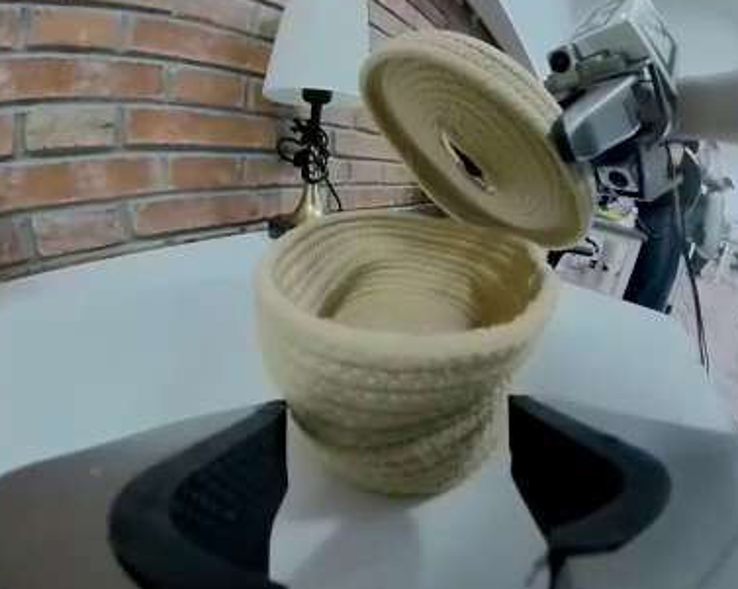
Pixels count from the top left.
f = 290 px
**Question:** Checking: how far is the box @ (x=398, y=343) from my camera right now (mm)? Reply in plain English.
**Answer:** Along the camera's viewing axis, the box @ (x=398, y=343) is 76 mm out.

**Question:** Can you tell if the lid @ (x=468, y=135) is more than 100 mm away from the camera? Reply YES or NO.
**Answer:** YES

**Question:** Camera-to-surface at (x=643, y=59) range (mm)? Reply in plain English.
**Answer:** From where the picture was taken, the surface at (x=643, y=59) is about 117 mm away.

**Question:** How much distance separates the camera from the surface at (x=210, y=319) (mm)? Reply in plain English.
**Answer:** Seen from the camera, the surface at (x=210, y=319) lies at a depth of 241 mm.

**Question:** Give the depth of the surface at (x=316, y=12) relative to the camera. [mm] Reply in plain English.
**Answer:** The estimated depth of the surface at (x=316, y=12) from the camera is 282 mm.

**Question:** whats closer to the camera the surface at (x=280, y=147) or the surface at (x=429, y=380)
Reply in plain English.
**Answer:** Depth-wise, of the surface at (x=280, y=147) and the surface at (x=429, y=380), the nearer is the surface at (x=429, y=380).

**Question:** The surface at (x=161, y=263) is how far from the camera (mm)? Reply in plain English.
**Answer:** The surface at (x=161, y=263) appears at a camera distance of 330 mm.

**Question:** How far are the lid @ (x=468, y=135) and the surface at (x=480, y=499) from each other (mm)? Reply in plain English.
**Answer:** The estimated distance from the surface at (x=480, y=499) to the lid @ (x=468, y=135) is 219 mm.

